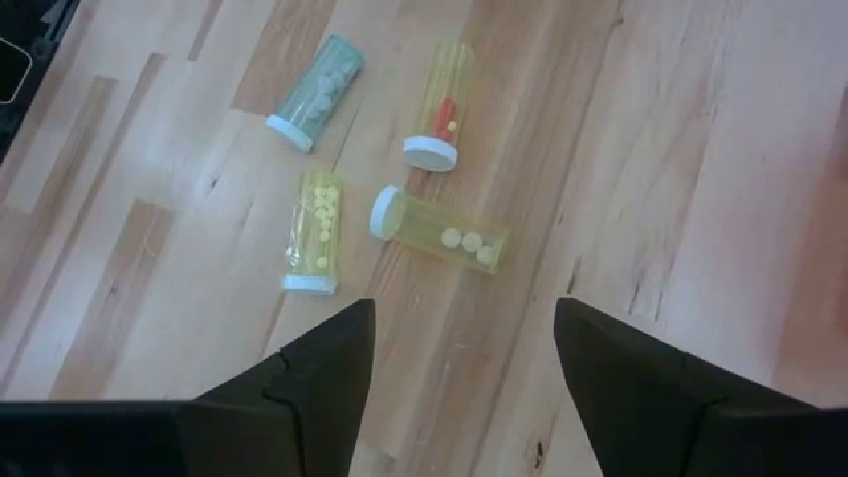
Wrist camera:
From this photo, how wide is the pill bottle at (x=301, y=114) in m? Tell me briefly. It measures about 0.023m.
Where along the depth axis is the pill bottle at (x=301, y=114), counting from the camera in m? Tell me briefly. Maybe 0.233m.
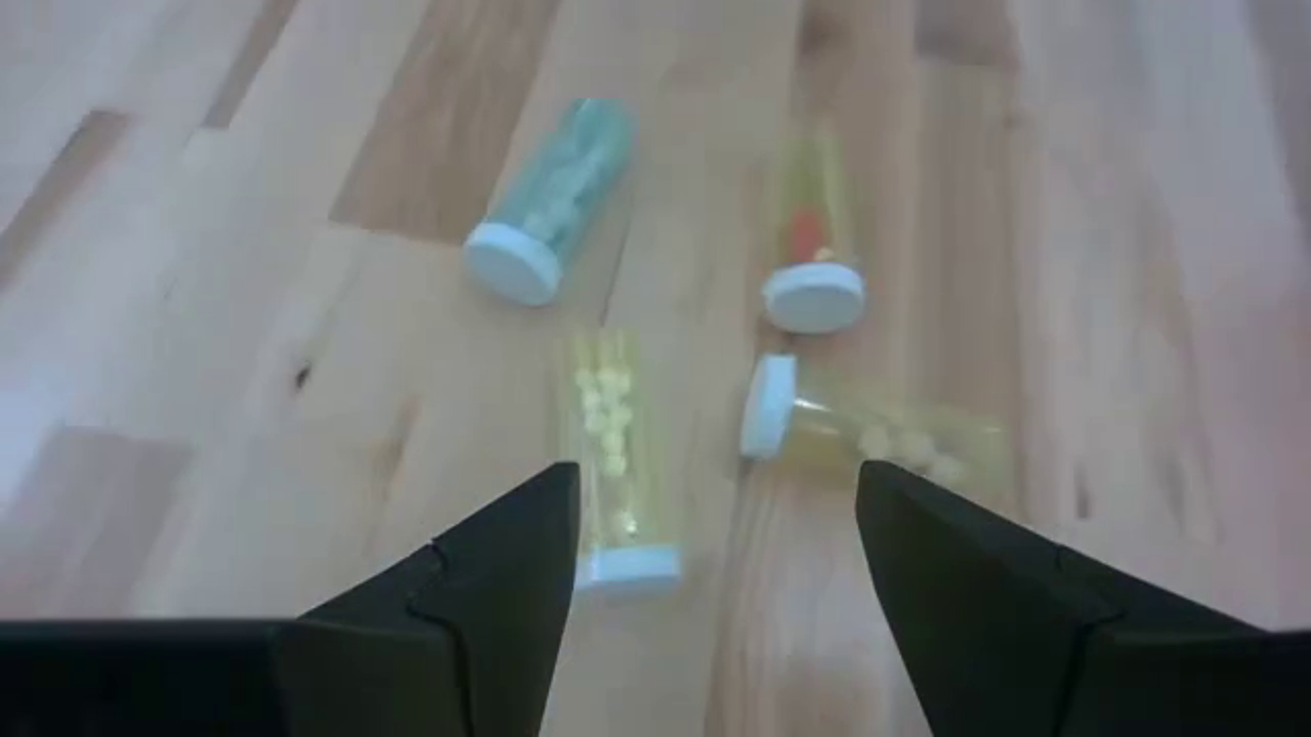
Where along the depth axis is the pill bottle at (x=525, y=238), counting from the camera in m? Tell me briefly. Maybe 0.172m.
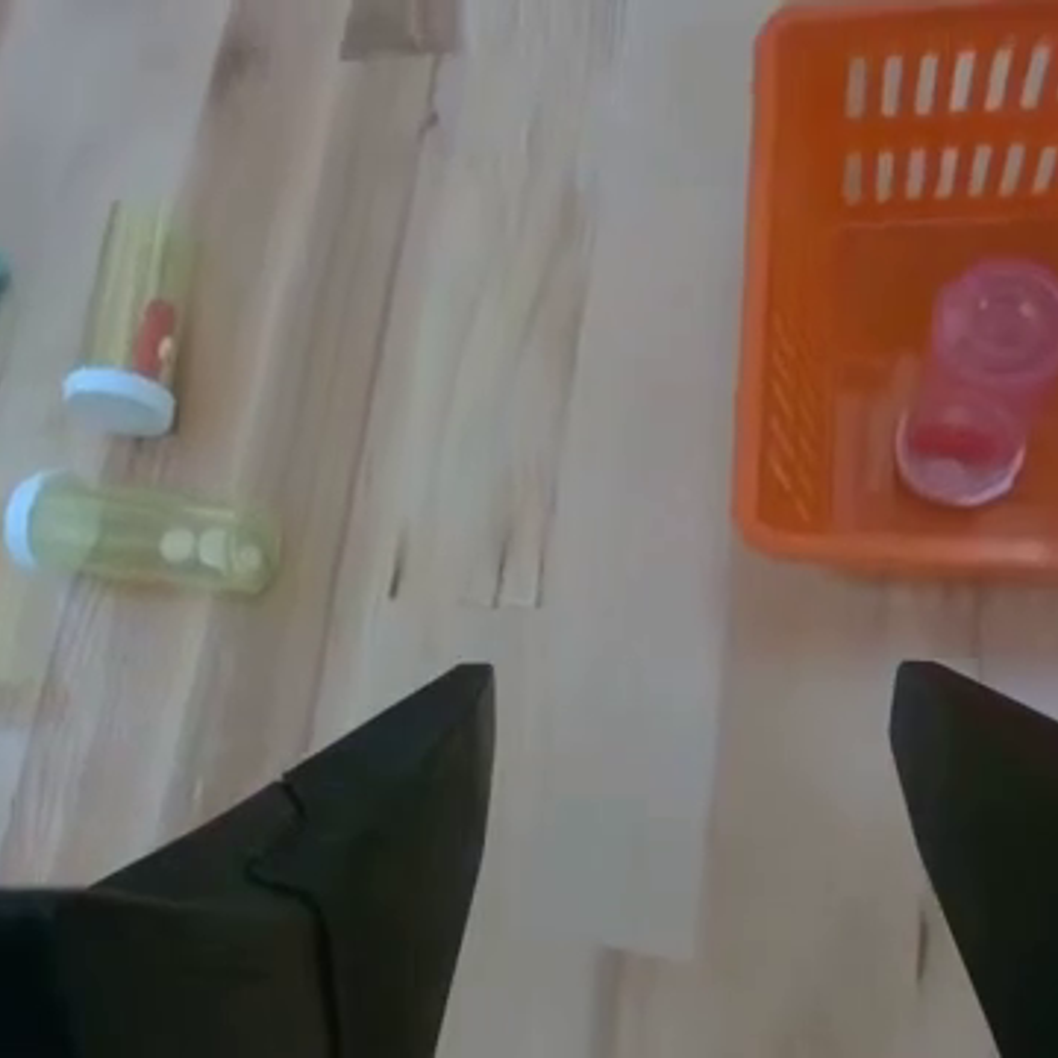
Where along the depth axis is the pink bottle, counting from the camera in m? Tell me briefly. Maybe 0.156m.
